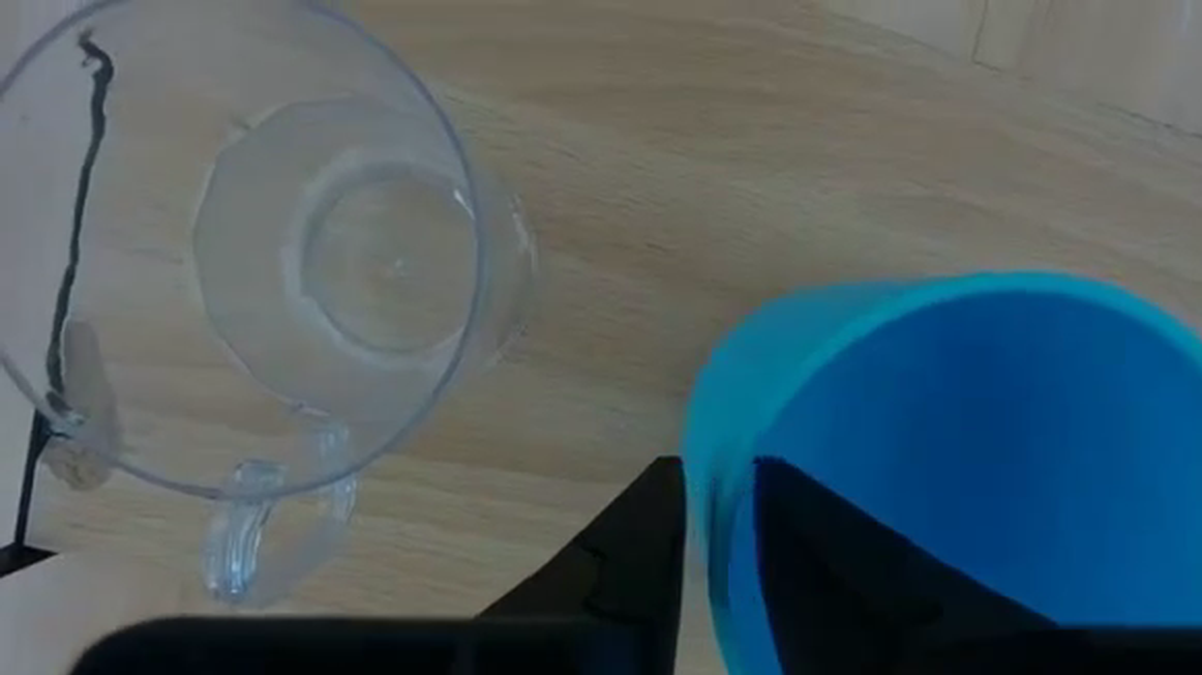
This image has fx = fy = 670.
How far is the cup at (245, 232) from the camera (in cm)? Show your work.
True size ≈ 13.8 cm
Opposite edges: (51, 430), (407, 69)
Size in pixels = √((407 − 51)² + (430 − 69)²) = 507 px
Distance = focal length × true size / size in pixels = 670 × 13.8 / 507 = 18.2 cm
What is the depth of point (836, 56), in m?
0.181
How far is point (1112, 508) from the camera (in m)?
0.128
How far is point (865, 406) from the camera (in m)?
0.172
